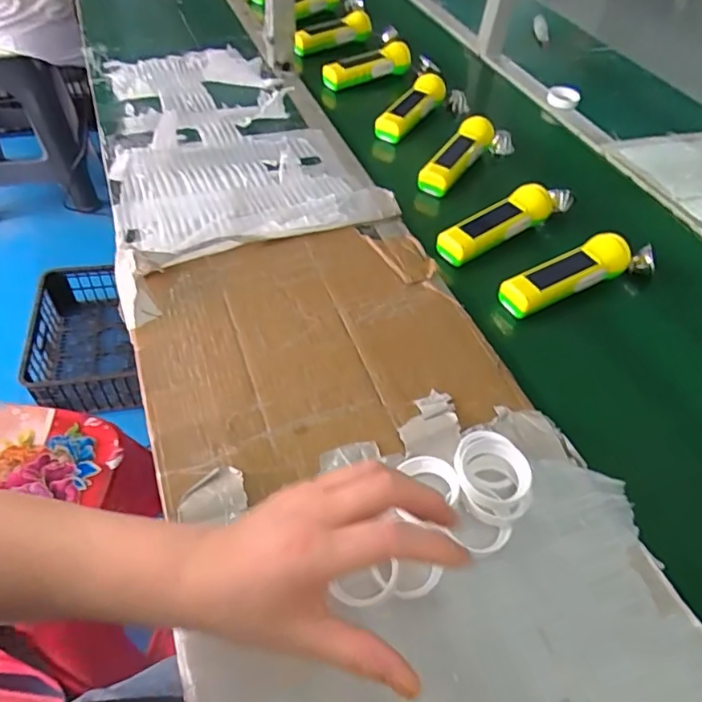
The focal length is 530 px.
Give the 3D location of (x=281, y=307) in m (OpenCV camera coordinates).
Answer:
(-0.072, -0.045, 0.548)

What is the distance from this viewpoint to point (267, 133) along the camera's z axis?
74.0cm

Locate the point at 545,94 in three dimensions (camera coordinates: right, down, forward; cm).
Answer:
(29.9, -39.4, 81.5)

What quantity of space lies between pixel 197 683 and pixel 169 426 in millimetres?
194

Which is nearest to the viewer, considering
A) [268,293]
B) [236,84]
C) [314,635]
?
[314,635]

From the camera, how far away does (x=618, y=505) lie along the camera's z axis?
1.387 feet

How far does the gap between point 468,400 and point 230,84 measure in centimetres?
62.0

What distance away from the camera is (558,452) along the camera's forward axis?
17.87 inches

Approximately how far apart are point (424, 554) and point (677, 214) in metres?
0.608

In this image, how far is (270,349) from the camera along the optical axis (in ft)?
1.680

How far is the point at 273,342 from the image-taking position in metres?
0.518

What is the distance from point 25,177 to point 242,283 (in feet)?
3.960

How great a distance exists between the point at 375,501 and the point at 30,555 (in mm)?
190

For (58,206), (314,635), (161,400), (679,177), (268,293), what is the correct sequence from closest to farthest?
(314,635), (161,400), (268,293), (679,177), (58,206)

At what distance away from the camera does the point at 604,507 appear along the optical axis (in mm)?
418

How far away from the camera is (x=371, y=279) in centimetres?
57.8

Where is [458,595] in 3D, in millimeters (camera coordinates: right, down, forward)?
(76, 173, 375)

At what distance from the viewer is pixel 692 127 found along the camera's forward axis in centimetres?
78.6

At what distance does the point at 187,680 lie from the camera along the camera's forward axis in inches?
13.25

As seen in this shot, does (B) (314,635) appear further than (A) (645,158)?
No

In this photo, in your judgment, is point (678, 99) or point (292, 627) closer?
point (292, 627)

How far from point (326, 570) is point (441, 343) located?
31.4 cm

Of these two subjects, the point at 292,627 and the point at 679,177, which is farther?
the point at 679,177
